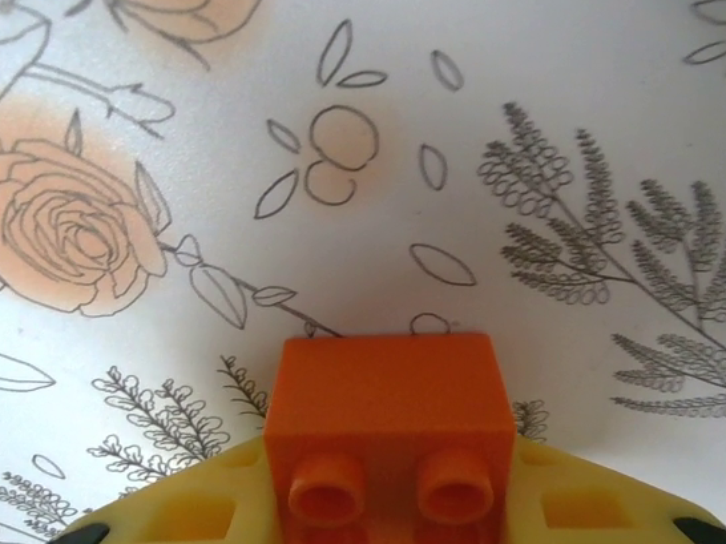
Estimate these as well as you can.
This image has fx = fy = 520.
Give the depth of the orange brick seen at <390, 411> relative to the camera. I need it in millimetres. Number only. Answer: 70
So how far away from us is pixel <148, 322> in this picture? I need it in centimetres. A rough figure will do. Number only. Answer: 8
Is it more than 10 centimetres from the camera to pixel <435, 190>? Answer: no
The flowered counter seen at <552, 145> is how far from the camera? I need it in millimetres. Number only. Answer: 66
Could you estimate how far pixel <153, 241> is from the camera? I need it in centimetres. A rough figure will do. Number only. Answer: 7
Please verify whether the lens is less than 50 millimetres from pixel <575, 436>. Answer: no
